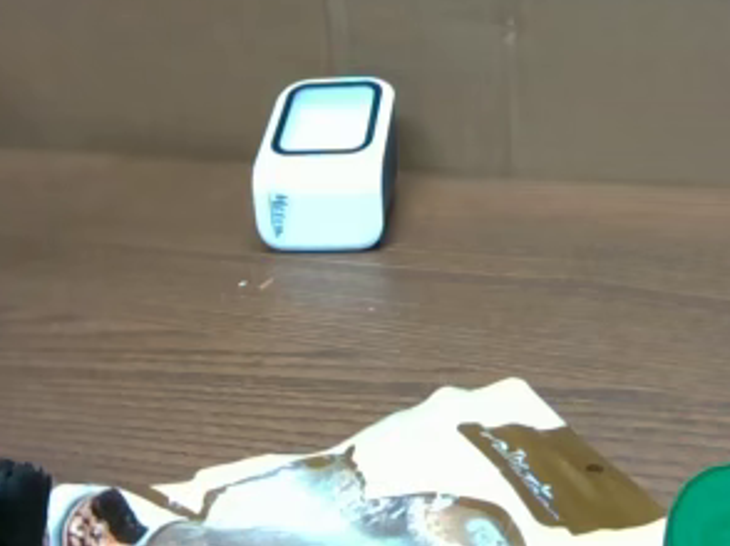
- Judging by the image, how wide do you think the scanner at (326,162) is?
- 0.095 m wide.
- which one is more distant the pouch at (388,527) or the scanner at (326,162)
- the scanner
